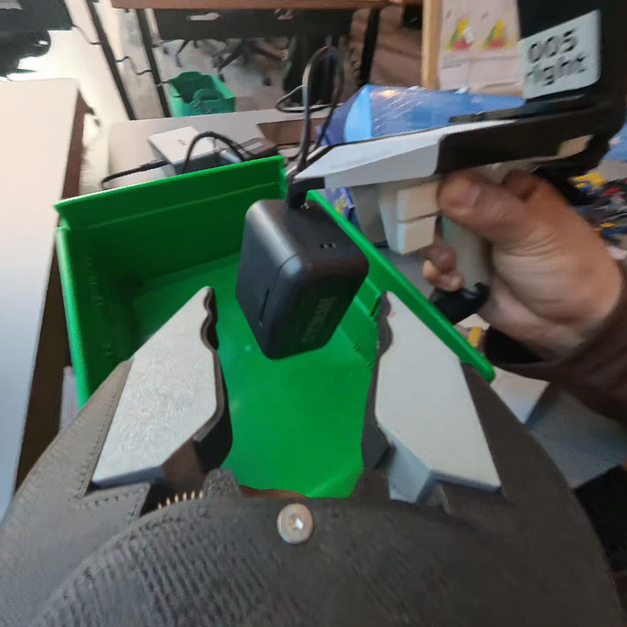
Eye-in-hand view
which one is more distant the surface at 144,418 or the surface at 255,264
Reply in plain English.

Of the surface at 144,418 and the surface at 255,264, the one sitting further away is the surface at 255,264.

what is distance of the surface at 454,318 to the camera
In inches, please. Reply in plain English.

From the look of it, the surface at 454,318 is 8.8 inches from the camera.

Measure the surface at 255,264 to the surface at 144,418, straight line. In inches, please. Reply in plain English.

The 3D distance between the surface at 255,264 and the surface at 144,418 comes to 3.2 inches.

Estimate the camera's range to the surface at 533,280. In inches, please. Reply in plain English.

The camera is separated from the surface at 533,280 by 6.8 inches.

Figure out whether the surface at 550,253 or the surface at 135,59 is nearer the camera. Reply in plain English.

Out of the surface at 135,59 and the surface at 550,253, closest to the camera is the surface at 550,253.

